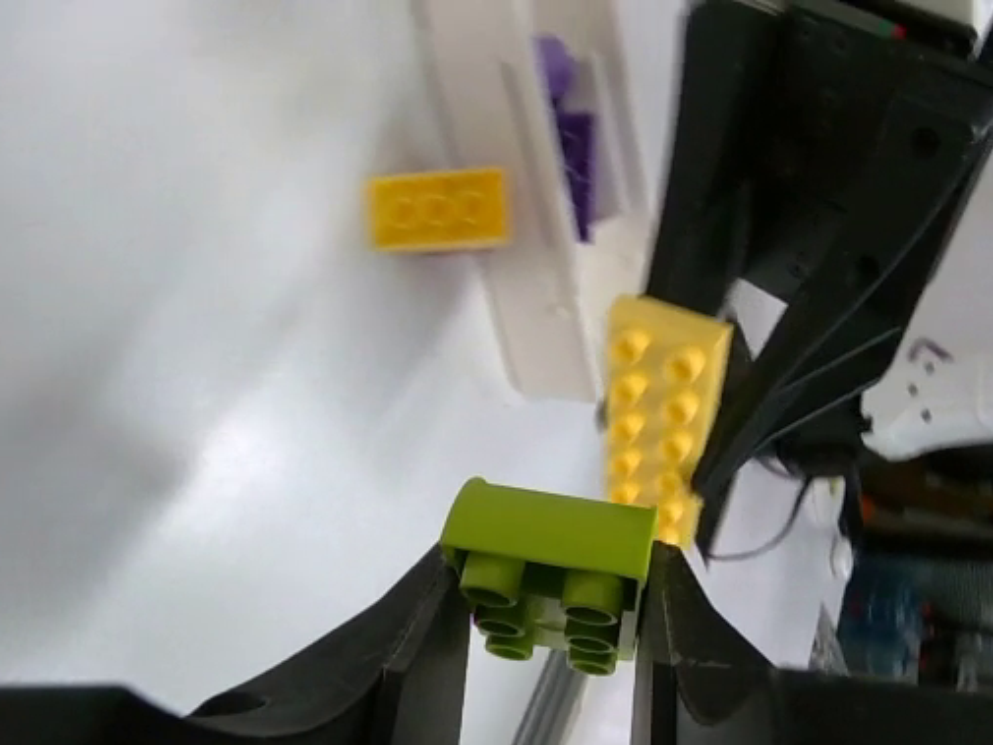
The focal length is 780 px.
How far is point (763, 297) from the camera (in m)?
0.761
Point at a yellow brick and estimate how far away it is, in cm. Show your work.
Pixel: (449, 211)
Endpoints: (368, 217), (505, 206)
Span in the image = sqrt((505 - 368)^2 + (217 - 206)^2) = 137 px
Real span: about 6.3 cm
Depth = focal length * real span / span in the image = 780 * 6.3 / 137 = 35.9 cm
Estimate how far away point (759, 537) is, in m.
0.811
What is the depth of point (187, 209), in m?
0.275
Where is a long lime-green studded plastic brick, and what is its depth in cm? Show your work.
Pixel: (549, 565)
Endpoints: (449, 561), (639, 594)
Span in the image = sqrt((639 - 449)^2 + (594 - 561)^2) = 193 px
Real span: about 3.1 cm
Depth = focal length * real span / span in the image = 780 * 3.1 / 193 = 12.5 cm
